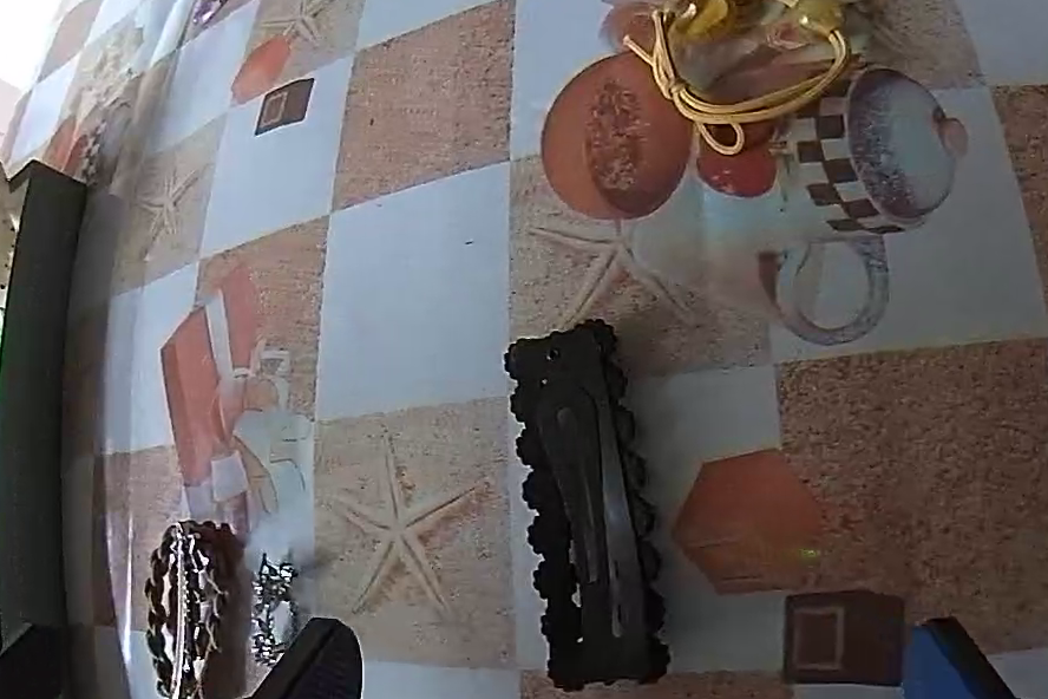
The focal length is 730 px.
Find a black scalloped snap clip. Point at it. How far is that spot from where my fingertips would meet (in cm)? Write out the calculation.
Where the fingertips would meet: at (635, 631), depth ~ 12.9 cm
Black scalloped snap clip: at (590, 521), depth ~ 15.8 cm
Ahead = object depth - fingertip depth = 15.8 - 12.9 = 2.9 cm
Right of the fingertips ~ -1.0 cm
Down from the fingertips ~ -1.7 cm
Distance = sqrt(ahead**2 + right**2 + down**2) = sqrt(2.9**2 + (-1.0)**2 + (-1.7)**2) = 3.5 cm
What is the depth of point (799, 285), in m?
0.159
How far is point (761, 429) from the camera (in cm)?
15.7
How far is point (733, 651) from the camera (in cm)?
15.1
